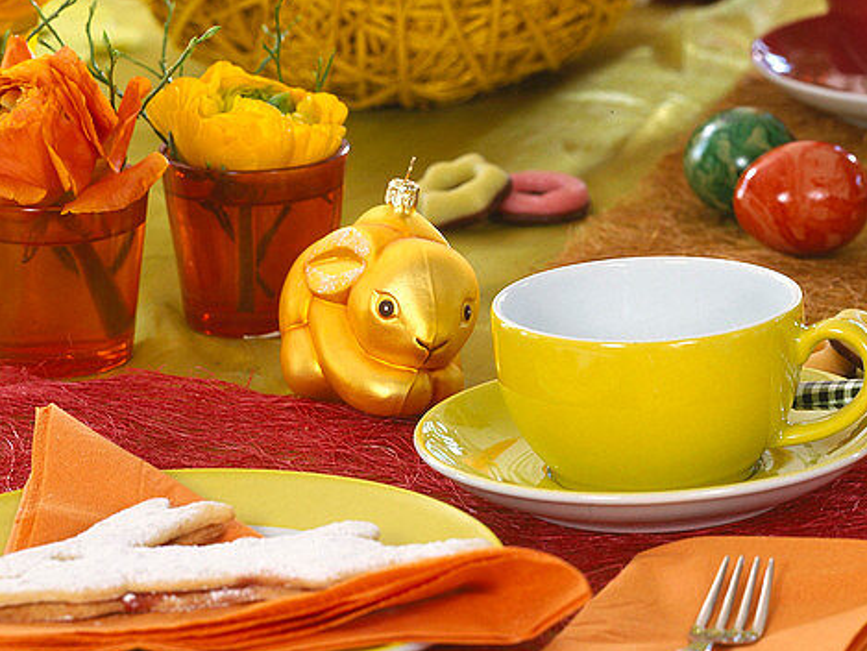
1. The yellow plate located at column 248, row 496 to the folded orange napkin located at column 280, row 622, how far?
0.085 m
